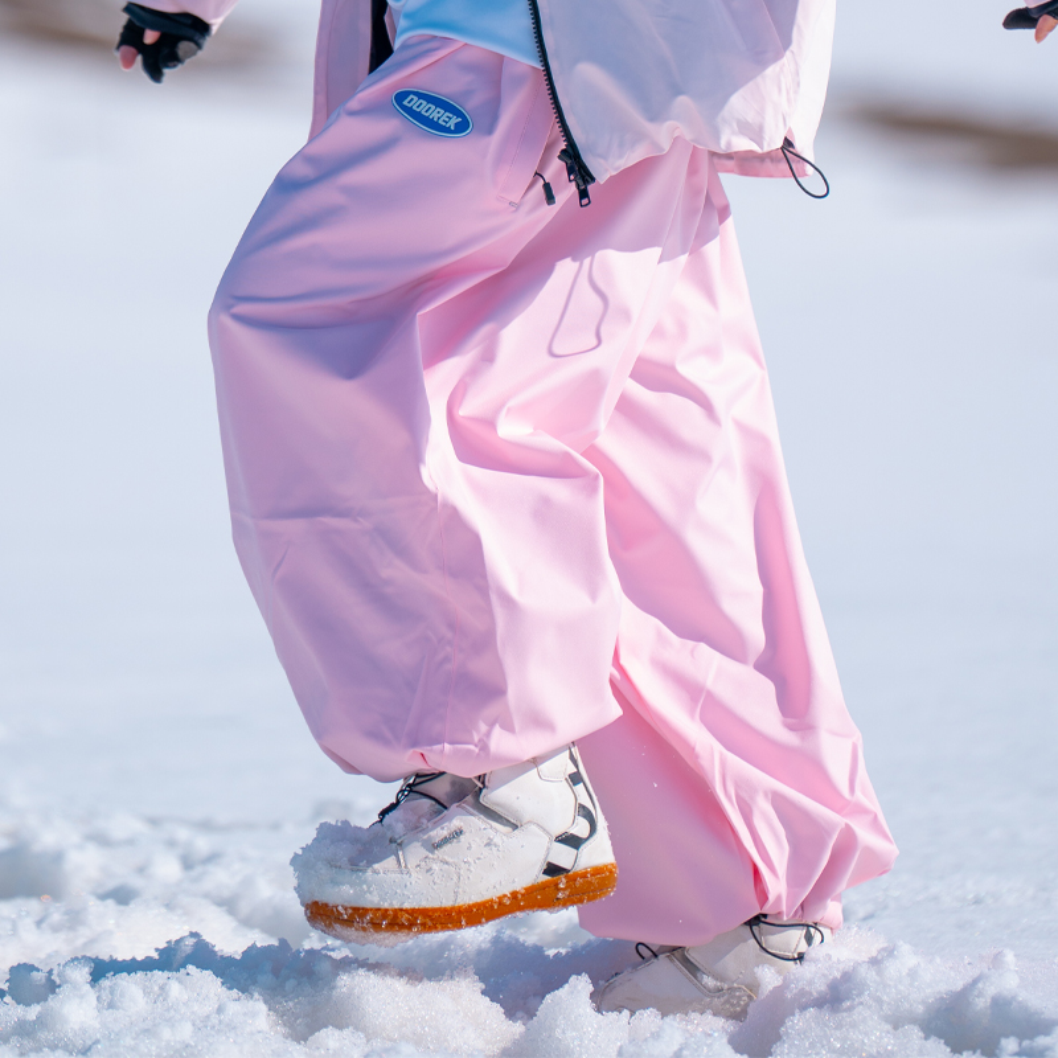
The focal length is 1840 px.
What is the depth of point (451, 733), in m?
1.639
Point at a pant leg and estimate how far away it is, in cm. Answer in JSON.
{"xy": [718, 644], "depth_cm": 182.1}
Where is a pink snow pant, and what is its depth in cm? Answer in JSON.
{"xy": [541, 493], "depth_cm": 168.9}
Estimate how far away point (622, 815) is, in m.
1.828
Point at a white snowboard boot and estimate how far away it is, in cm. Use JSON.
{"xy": [460, 854], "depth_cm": 164.7}
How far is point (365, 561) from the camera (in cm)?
166.0
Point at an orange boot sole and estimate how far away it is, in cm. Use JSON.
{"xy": [464, 911], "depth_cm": 164.6}
